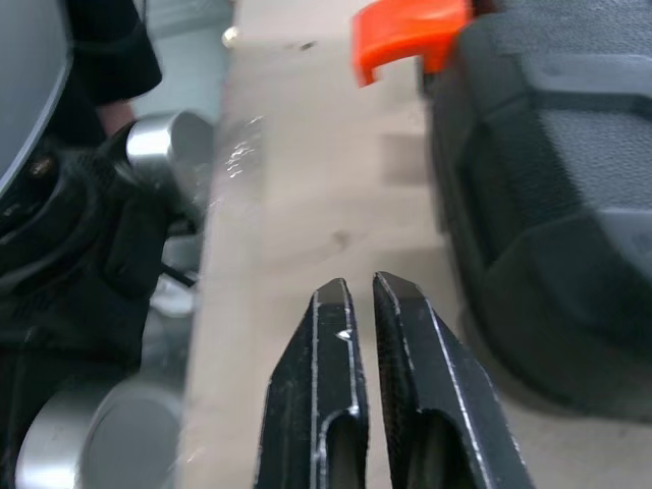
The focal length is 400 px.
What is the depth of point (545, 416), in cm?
10.9
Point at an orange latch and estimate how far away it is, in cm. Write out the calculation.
Location: (392, 30)
Edges: (354, 42), (452, 42)
Span in the image = 452 - 354 = 98 px
Physical span ≈ 3.3 cm
Distance from the camera = focal length · physical span / span in the image = 400 · 3.3 / 98 = 13.5 cm
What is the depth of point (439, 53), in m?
0.13
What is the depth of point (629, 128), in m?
0.10
